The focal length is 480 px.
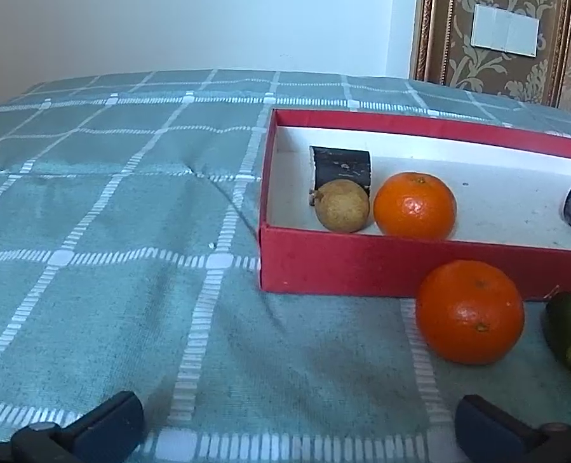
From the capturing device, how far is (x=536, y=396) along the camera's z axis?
0.515ft

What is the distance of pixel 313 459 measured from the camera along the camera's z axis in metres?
0.14

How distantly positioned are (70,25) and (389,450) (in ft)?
2.80

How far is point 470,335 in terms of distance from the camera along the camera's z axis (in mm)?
161

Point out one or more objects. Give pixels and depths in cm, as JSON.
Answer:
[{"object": "teal checked tablecloth", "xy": [60, 264], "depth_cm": 22.5}]

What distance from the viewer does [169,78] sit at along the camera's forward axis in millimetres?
601

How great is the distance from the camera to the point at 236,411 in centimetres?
15.1

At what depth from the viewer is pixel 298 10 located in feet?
2.69

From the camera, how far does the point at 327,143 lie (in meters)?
0.36

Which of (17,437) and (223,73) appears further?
(223,73)

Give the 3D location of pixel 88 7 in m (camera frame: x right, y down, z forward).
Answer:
(-0.349, -0.407, 0.727)

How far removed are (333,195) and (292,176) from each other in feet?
0.27

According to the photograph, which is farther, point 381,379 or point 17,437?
point 381,379

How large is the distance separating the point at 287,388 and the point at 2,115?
0.51m

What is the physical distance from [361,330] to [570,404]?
9.3cm

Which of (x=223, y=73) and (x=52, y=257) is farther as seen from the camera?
(x=223, y=73)

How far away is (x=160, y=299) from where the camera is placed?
0.20m

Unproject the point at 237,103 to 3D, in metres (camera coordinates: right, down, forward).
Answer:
(-0.052, -0.138, 0.493)
